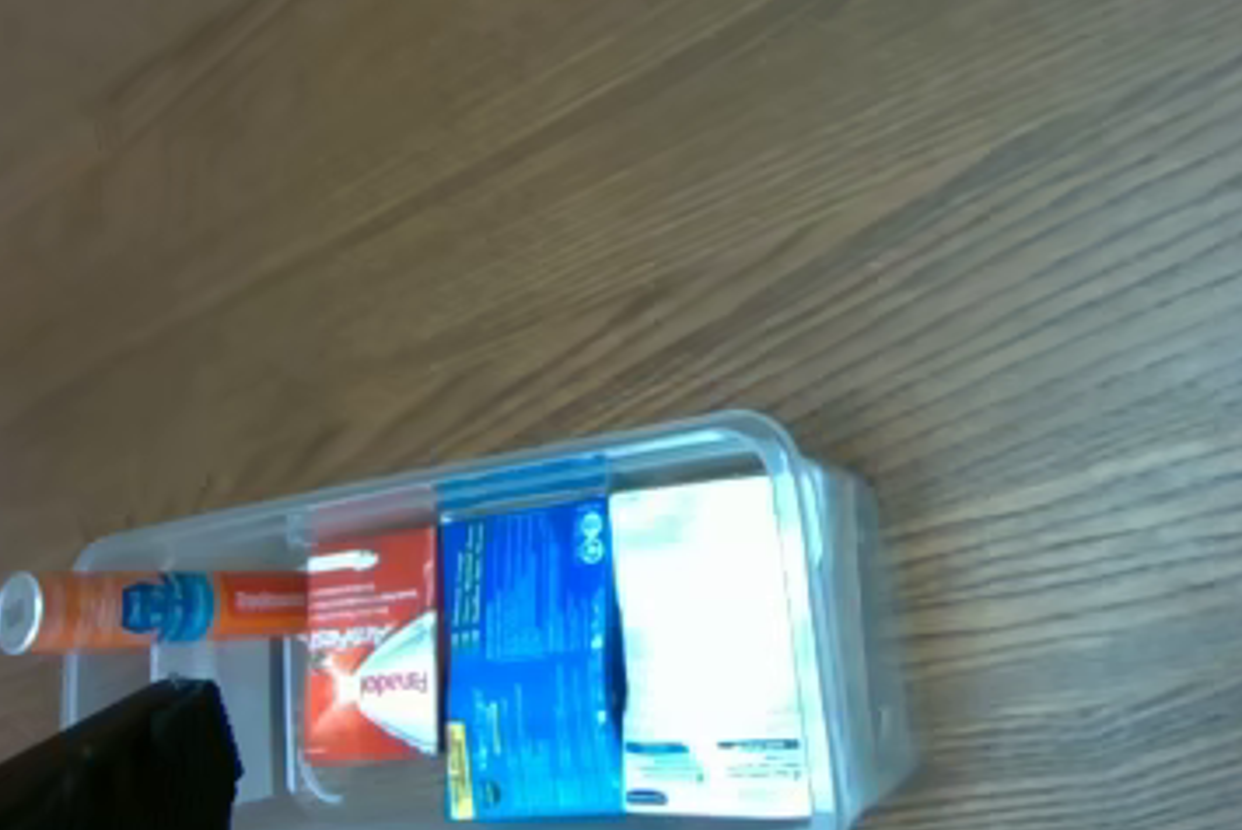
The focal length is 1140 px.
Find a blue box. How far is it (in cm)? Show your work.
Location: (523, 558)
Edges: (528, 511), (537, 819)
Size in the image = √((537 - 528)² + (819 - 511)²) = 308 px
Real size ≈ 11.0 cm
Distance from the camera = focal length · real size / size in the image = 1140 · 11.0 / 308 = 40.7 cm
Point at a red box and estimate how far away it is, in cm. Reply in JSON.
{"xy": [372, 572], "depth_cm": 46.4}
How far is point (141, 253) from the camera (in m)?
0.624
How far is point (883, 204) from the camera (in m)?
0.426
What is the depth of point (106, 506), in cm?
60.1
